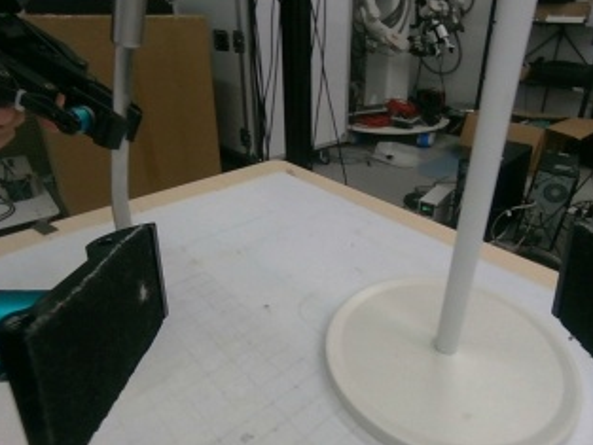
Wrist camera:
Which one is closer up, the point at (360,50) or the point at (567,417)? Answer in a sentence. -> The closer one is the point at (567,417).
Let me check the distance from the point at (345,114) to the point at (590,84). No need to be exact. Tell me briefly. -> Somewhere around 5 feet.
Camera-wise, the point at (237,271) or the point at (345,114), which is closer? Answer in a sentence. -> It's the point at (237,271).
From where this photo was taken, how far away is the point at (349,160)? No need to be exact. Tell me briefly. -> Roughly 9 feet.
